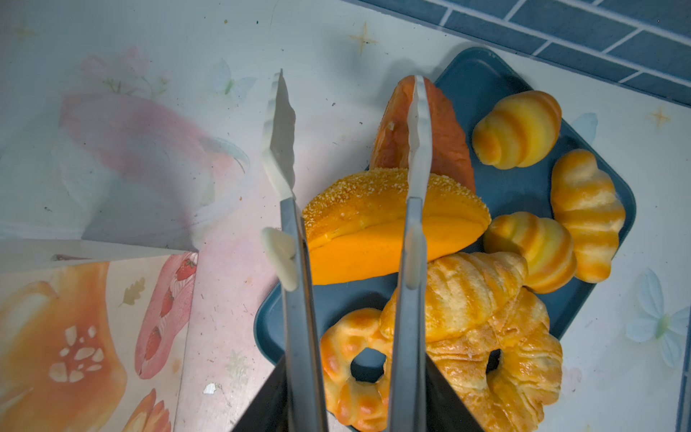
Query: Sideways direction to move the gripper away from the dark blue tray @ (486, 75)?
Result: left
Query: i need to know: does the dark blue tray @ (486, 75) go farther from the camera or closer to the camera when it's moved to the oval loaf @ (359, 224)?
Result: closer
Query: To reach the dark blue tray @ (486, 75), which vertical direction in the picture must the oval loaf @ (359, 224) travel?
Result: up
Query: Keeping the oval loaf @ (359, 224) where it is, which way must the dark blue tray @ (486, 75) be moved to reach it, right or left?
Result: left
